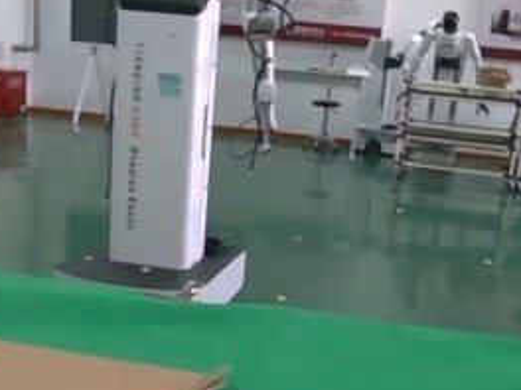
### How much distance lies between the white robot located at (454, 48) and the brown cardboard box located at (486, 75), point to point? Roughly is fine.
345 mm

